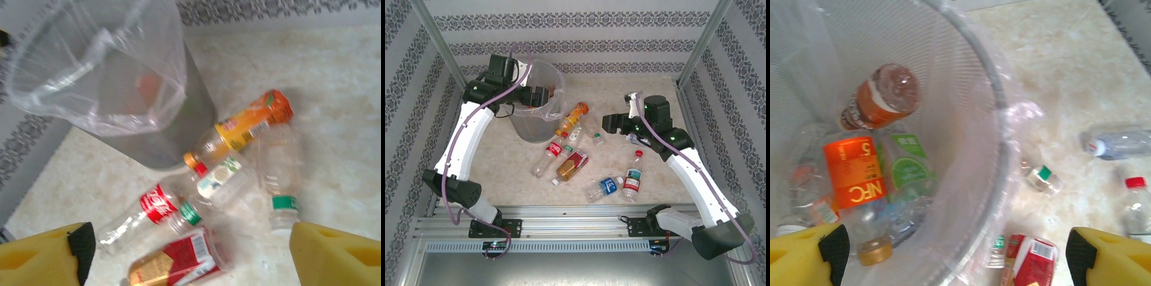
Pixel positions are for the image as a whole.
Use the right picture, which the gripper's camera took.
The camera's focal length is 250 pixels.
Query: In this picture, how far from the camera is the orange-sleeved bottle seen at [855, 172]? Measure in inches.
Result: The orange-sleeved bottle seen at [855, 172] sits about 11.3 in away.
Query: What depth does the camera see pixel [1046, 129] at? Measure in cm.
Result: 51.6 cm or so.
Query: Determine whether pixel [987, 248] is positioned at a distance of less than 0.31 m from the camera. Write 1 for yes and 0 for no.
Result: 1
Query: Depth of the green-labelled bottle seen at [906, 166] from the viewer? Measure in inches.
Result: About 12.0 in.
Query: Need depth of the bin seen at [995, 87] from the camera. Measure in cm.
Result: About 17.5 cm.
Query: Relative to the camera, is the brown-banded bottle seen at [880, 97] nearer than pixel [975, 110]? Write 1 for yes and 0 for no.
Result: 0
